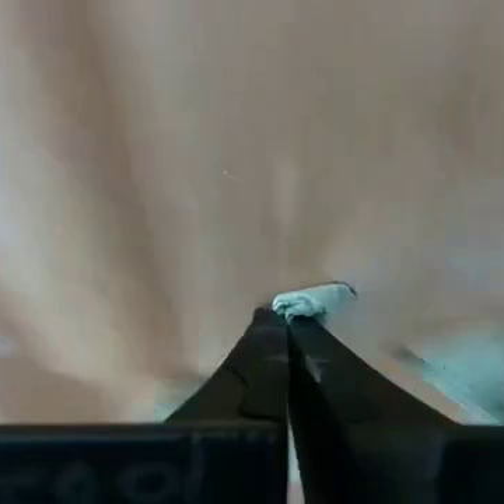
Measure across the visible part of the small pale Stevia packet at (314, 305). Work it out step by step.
Actual size: about 1.6 cm
Edge pixels: (278, 313), (355, 298)
Apparent size = sqrt((355 - 278)^2 + (313 - 298)^2) = 78 px
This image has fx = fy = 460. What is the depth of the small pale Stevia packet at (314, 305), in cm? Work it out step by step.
Distance = focal length * actual size / apparent size = 460 * 1.6 / 78 = 9.4 cm
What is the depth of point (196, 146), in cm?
7.3
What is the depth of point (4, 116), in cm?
7.2
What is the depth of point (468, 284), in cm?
8.6
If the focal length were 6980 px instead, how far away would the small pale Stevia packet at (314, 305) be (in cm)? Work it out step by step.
Distance = focal length * actual size / apparent size = 6980 * 1.6 / 78 = 143.2 cm
